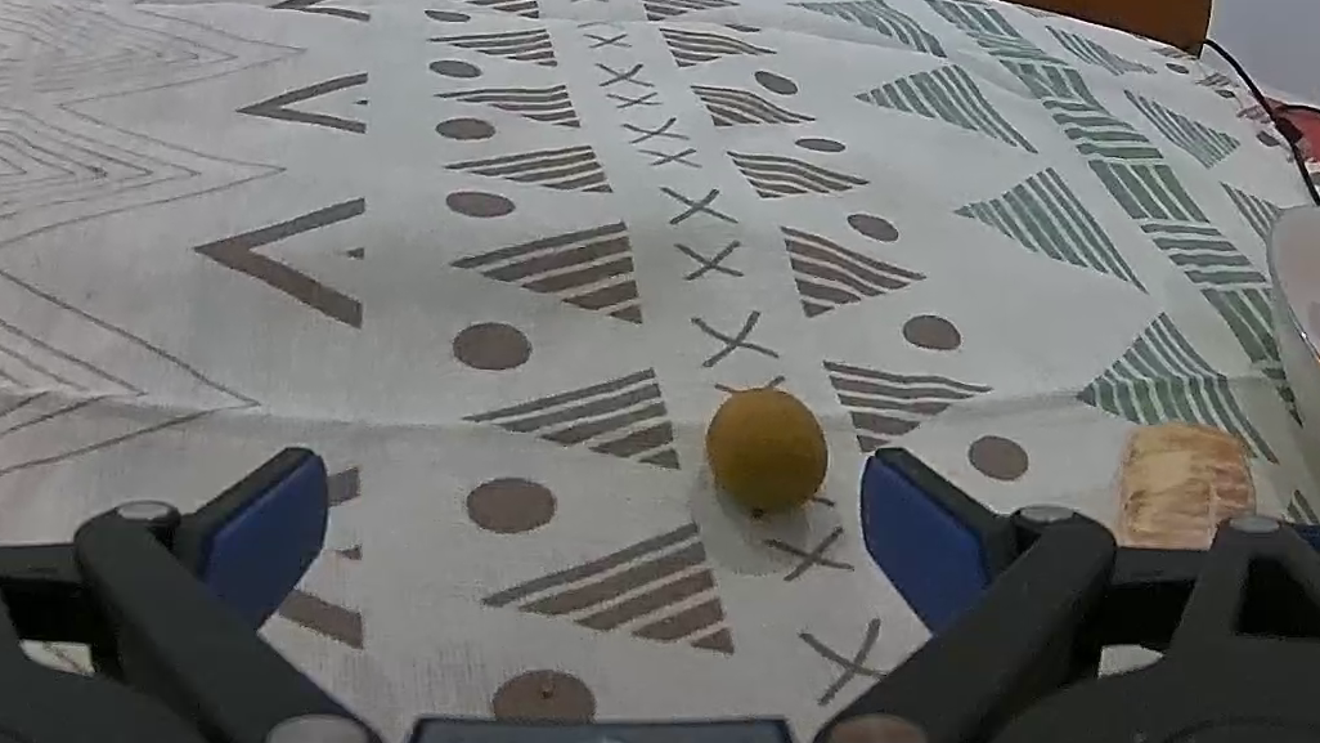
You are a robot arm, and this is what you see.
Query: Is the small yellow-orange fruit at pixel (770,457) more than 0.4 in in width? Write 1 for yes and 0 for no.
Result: 1
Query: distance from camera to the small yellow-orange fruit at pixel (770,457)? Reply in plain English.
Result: Roughly 7.7 in.
